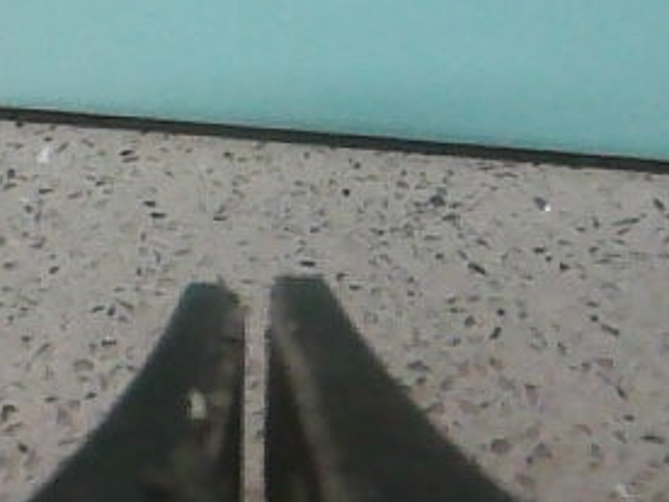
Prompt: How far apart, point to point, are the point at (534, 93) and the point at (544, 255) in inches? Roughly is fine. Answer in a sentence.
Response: Between the point at (534, 93) and the point at (544, 255), the distance is 1 inch.

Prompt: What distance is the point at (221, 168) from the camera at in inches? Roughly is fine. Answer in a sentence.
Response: The distance from the camera to the point at (221, 168) is 9 inches.

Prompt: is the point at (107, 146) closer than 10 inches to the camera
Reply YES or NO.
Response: YES

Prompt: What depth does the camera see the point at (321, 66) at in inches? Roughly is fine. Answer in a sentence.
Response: As far as I can tell, the point at (321, 66) is 8 inches from the camera.

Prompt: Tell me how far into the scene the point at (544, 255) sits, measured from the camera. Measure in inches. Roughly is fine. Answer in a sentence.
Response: The z-distance from the camera to the point at (544, 255) is 8 inches.

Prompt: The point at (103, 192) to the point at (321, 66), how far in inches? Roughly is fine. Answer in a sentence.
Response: The point at (103, 192) and the point at (321, 66) sit about 2 inches from each other.

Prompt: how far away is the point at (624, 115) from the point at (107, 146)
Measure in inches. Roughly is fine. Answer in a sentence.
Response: The segment joining the point at (107, 146) and the point at (624, 115) has a length of 4 inches.

